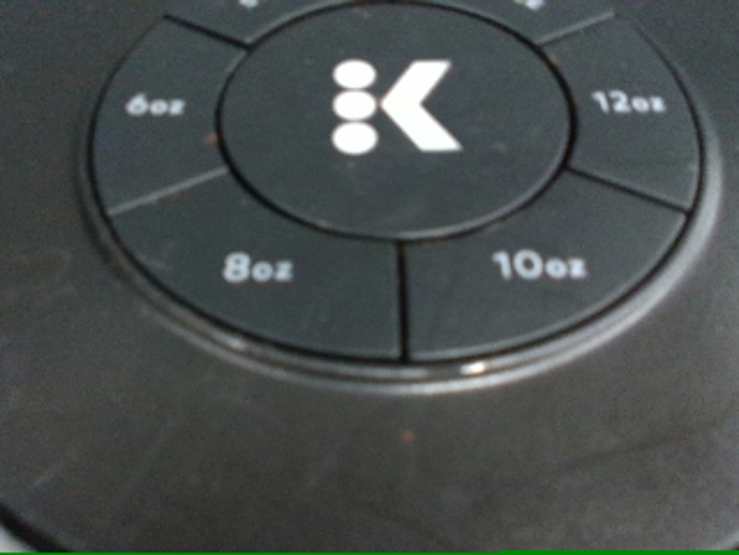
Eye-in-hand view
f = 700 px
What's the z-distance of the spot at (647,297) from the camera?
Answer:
65 millimeters
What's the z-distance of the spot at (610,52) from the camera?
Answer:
85 millimeters
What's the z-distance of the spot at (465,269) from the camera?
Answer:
66 millimeters
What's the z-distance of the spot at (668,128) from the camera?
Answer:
78 millimeters
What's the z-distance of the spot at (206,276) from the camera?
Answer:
65 millimeters
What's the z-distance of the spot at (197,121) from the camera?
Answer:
77 millimeters
